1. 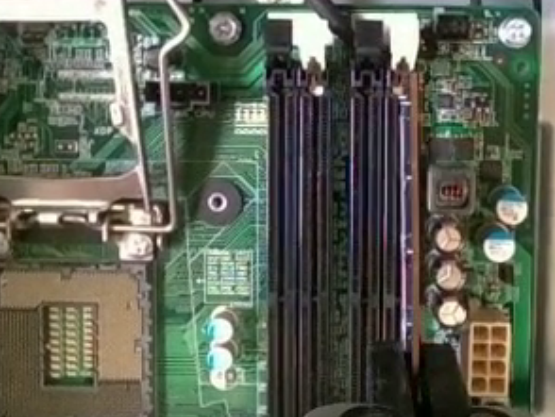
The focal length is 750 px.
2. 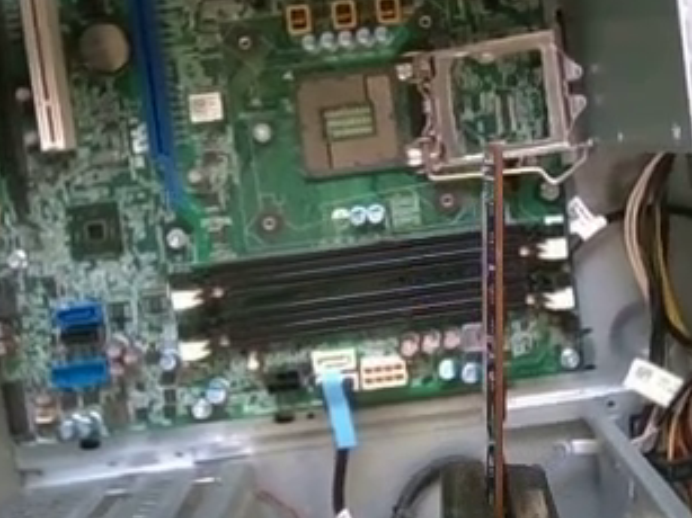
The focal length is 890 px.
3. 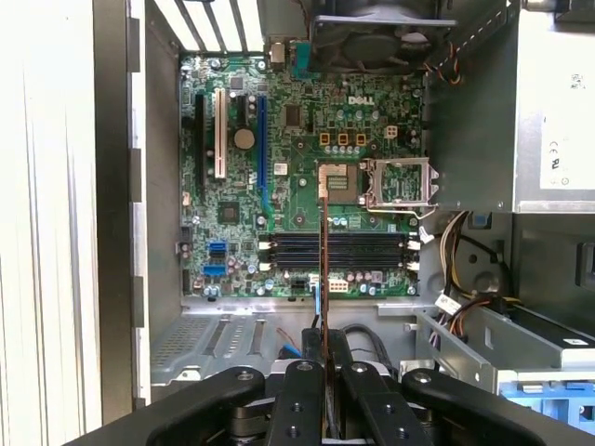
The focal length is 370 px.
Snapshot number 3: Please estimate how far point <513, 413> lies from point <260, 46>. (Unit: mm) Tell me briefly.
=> I'd say 351 mm.
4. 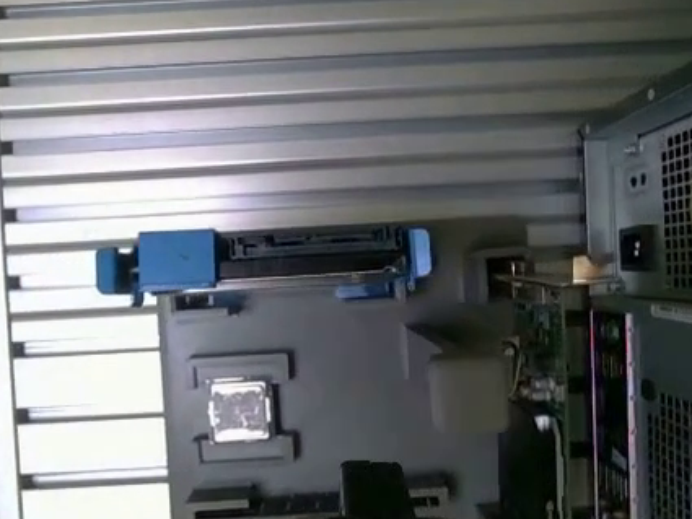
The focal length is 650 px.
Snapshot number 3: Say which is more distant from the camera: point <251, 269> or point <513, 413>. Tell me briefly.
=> Point <251, 269> is the farther one.
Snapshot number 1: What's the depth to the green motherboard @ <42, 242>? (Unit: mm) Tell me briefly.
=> The depth is 196 mm.
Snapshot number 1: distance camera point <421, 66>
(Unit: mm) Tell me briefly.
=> Depth: 177 mm.
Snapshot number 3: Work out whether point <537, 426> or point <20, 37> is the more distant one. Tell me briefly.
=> That would be point <20, 37>.
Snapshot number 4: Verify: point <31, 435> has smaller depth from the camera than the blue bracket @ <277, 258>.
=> No.
